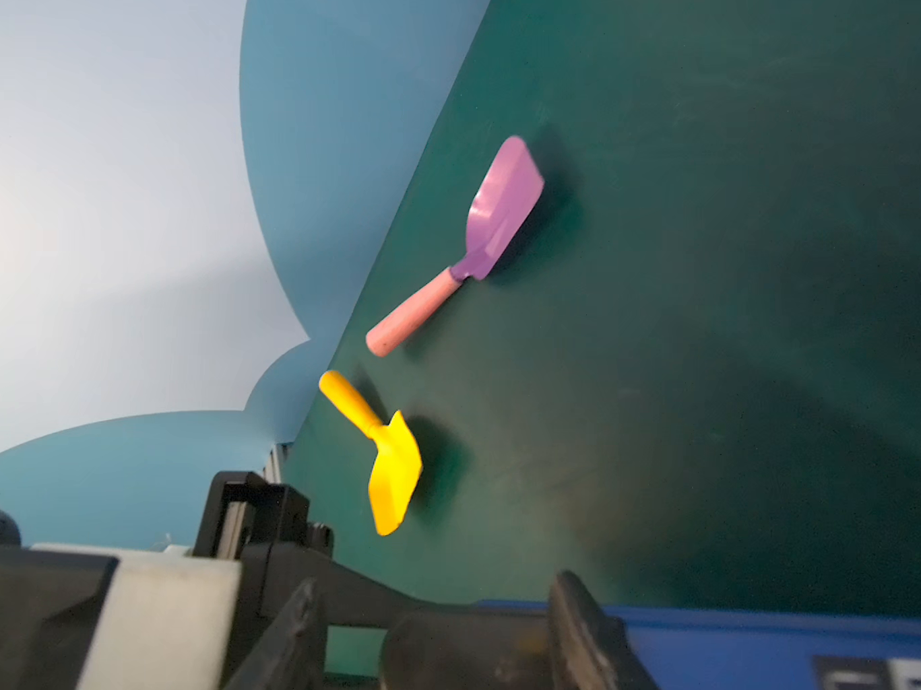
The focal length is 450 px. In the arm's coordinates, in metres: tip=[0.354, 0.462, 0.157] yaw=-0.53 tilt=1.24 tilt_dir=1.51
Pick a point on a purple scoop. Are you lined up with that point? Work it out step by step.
Purple scoop: pixel (512, 185)
Spot straight below the gripper: (726, 608)
Offset right in the image ≈ -0.050 m
Offset up in the image ≈ 0.237 m
Image right, in the arm's axes = (cos(yaw), sin(yaw)) = (cos(-0.53), sin(-0.53)) = (0.863, -0.506)
Image up, in the arm's axes = (-sin(yaw), cos(yaw)) = (0.506, 0.863)
Move = offset right · image right + offset up · image up = -0.050 · (0.863, -0.506) + 0.237 · (0.506, 0.863) = (0.077, 0.230) m
Goal = tip + move = (0.354, 0.462) + (0.077, 0.230) = (0.431, 0.692) m
Length of the move = √(0.077² + 0.230²) = 0.243 m
Lined up (within 0.02 m)? 0.243 ≥ 0.02, so no
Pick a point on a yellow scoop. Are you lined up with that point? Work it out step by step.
Yellow scoop: pixel (395, 474)
Spot straight below the gripper: (726, 608)
Offset right in the image ≈ -0.206 m
Offset up in the image ≈ 0.090 m
Image right, in the arm's axes = (cos(yaw), sin(yaw)) = (cos(-0.53), sin(-0.53)) = (0.863, -0.506)
Image up, in the arm's axes = (-sin(yaw), cos(yaw)) = (0.506, 0.863)
Move = offset right · image right + offset up · image up = -0.206 · (0.863, -0.506) + 0.090 · (0.506, 0.863) = (-0.132, 0.182) m
Goal = tip + move = (0.354, 0.462) + (-0.132, 0.182) = (0.222, 0.644) m
Length of the move = √((-0.132)² + 0.182²) = 0.225 m
Lined up (within 0.02 m)? 0.225 ≥ 0.02, so no
